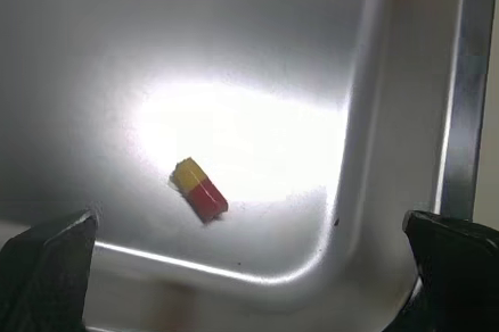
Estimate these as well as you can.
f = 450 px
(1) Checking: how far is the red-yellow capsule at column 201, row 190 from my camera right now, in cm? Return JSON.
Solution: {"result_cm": 12.5}
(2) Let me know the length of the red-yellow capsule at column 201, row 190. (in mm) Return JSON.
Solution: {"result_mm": 20}
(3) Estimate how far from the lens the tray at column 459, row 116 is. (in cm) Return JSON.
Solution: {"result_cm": 11.5}
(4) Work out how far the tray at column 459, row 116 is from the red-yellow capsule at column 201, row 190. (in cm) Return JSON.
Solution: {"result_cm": 7.0}
